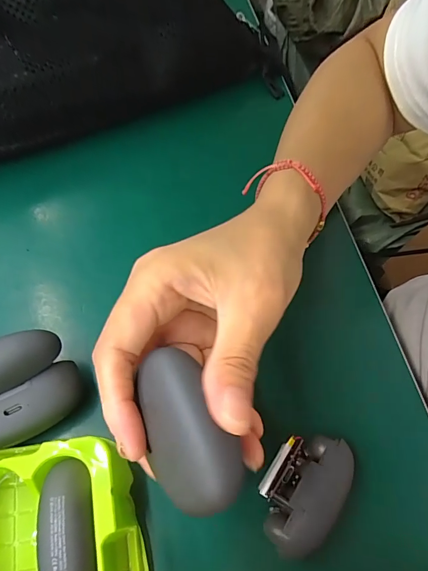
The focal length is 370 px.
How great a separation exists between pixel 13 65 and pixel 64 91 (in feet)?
0.11

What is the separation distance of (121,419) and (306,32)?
1.15 meters

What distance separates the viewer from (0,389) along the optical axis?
0.18 metres

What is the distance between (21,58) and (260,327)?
252 mm

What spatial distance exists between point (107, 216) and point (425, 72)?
11.10 inches

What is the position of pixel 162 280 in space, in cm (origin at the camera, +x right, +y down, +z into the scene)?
(-2.2, 0.0, 15.9)

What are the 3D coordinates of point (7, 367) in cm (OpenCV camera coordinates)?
(-10.5, 4.4, 18.3)

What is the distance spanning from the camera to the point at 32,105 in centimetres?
27.7

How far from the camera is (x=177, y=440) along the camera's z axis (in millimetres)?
138

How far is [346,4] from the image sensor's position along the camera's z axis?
984mm

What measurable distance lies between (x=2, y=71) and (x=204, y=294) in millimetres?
218

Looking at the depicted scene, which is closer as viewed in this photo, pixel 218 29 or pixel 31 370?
pixel 31 370

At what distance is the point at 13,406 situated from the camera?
0.18 meters

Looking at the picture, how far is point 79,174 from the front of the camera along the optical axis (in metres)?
0.34

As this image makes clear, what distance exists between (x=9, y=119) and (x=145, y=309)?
0.20 m

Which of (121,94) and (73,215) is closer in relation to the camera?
(121,94)

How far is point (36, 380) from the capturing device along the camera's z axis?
19.1 cm

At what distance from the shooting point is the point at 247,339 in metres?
0.15

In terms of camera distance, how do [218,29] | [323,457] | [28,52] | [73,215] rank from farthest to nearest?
[73,215] > [218,29] > [28,52] > [323,457]

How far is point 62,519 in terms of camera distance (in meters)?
0.15

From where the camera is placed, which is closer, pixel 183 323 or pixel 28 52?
pixel 183 323

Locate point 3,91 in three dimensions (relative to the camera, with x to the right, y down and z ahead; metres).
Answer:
(-0.138, -0.123, 0.264)

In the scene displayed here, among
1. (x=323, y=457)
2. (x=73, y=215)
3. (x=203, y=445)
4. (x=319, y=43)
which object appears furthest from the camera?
(x=319, y=43)
